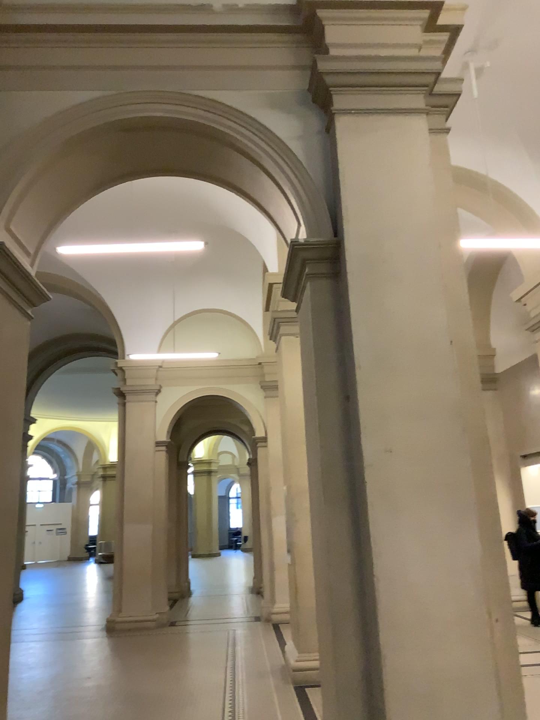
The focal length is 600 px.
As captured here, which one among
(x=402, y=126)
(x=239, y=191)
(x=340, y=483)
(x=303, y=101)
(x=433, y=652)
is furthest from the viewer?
(x=239, y=191)

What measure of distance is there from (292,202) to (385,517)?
1.82 m

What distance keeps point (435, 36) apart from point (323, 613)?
3411 mm

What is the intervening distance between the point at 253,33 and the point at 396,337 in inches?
84.6

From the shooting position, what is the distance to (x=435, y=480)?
2889 mm

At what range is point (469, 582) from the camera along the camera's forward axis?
278 cm

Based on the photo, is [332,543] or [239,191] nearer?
[332,543]

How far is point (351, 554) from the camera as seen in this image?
2.95 meters

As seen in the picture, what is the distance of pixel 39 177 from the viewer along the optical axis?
3535mm

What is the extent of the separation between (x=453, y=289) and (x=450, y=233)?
37 cm

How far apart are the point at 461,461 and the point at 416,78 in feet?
7.16

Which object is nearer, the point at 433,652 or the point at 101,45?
the point at 433,652

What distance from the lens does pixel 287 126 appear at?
3.61m

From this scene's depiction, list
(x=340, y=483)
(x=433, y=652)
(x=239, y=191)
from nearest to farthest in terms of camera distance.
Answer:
1. (x=433, y=652)
2. (x=340, y=483)
3. (x=239, y=191)

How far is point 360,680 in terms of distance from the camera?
112 inches

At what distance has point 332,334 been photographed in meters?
3.26

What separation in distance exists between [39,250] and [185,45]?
1.61 meters

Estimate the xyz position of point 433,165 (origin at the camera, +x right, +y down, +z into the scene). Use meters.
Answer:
(0.93, -1.05, 3.39)

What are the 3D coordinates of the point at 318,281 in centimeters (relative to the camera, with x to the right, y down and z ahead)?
(27, -40, 335)

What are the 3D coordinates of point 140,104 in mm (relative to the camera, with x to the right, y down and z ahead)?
(-768, -1488, 3586)

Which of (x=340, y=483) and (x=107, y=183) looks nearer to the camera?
(x=340, y=483)

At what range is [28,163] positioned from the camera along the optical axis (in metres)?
3.46

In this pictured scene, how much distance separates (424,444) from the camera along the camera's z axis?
116 inches
